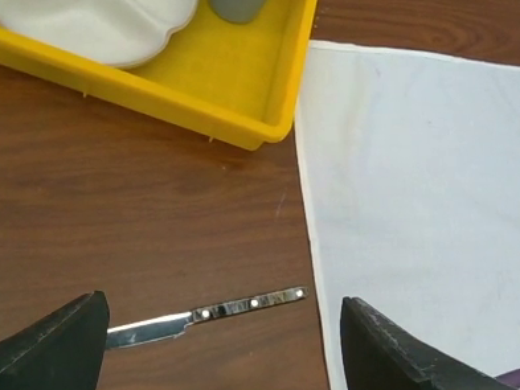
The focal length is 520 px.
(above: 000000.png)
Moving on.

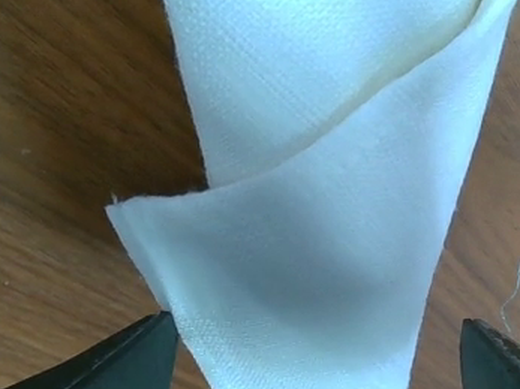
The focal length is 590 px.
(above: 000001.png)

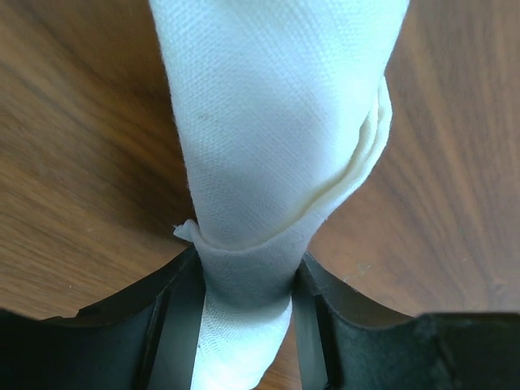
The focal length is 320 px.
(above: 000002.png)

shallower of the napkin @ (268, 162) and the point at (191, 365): napkin @ (268, 162)
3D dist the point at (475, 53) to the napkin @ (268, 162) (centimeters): 8.0
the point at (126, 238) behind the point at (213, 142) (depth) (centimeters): 5.4
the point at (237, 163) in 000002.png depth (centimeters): 8.9
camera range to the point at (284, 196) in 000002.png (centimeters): 9.8
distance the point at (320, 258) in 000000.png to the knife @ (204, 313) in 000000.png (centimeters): 13.1
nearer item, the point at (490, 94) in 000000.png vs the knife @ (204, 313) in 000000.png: knife @ (204, 313) in 000000.png
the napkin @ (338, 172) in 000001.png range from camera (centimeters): 10.4
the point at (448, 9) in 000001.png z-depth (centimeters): 9.3
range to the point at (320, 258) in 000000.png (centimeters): 50.8
